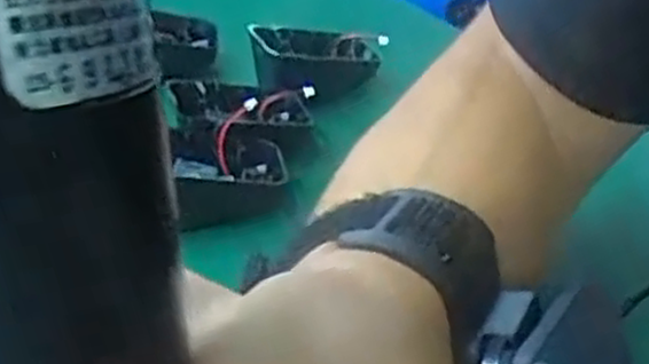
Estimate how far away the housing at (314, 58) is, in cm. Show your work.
Endpoints: (252, 51), (380, 63)
True size: about 7.2 cm
Apparent size = sqrt((380 - 252)^2 + (63 - 51)^2) = 129 px
Focal length: about 880 px
Distance = focal length * true size / apparent size = 880 * 7.2 / 129 = 49.1 cm
